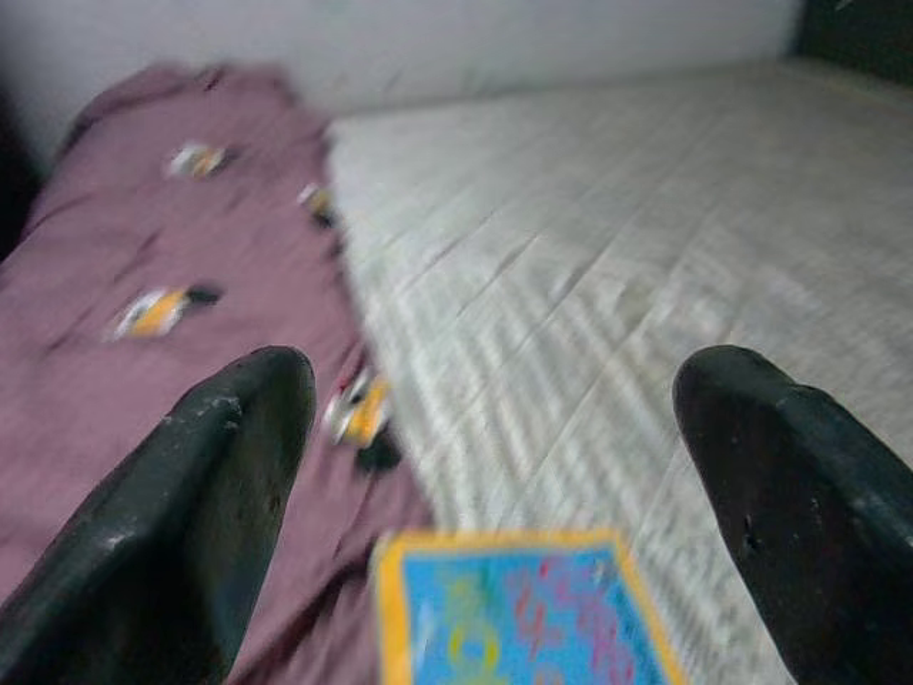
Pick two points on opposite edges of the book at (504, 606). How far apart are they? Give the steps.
True size ≈ 18.3 cm
Endpoints: (378, 606), (654, 606)
Size in pixels = 654 - 378 = 276 px
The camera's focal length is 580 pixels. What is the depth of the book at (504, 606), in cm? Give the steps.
Depth = focal length * true size / size in pixels = 580 * 18.3 / 276 = 38.5 cm
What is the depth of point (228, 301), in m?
0.678
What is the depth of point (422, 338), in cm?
63.7
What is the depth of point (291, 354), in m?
0.095
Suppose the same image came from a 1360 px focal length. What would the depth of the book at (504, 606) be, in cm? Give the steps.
Depth = focal length * true size / size in pixels = 1360 * 18.3 / 276 = 90.2 cm
